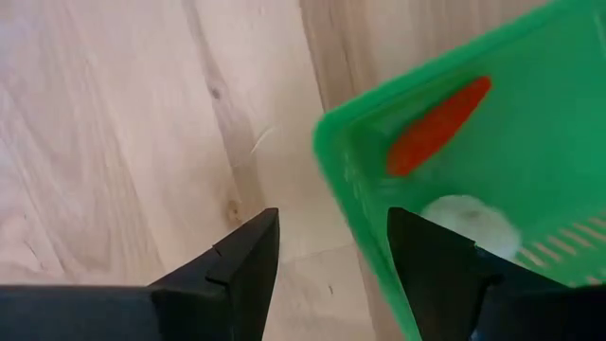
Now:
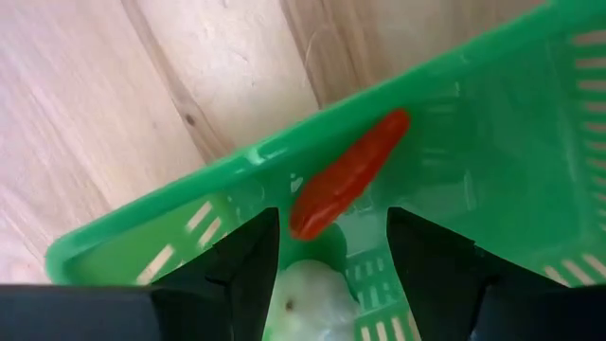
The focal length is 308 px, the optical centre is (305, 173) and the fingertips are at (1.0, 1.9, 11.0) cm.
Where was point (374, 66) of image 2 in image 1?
[365, 73]
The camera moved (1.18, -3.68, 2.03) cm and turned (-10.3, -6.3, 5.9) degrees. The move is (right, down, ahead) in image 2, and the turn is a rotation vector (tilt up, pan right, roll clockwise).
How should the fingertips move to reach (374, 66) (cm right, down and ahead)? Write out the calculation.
Match in image 1: (365, 73)
Lens distortion: small
Corrected for the turn = (365, 73) rotated by (10.3, 6.3, -5.9) degrees = (393, -5)
Shift in y = -5 - 66 = -71 px
Pixels from centre = -5 - 173 = -178 px
Depth = (focal length × move down - pixels from centre × move ahead) / shift = (308 × (-3.68) - (-178) × 2.03) / (-71) = (-1133.44 - (-361.34)) / (-71) = -772.1 / (-71) = 10.9 cm
Right of the camera = (x - centre x) × depth / focal length = (374 - 305) × 10.9 / 308 = 2.4 cm
Down from the camera = (y - centre y) × depth / focal length = (66 - 173) × 10.9 / 308 = -3.8 cm
Offset = (right, down, depth) - fingertips = (2.4, -3.8, 10.9) - (1.0, 1.9, 11.0) = (1.4, -5.7, -0.1) cm
Between the fingers? no
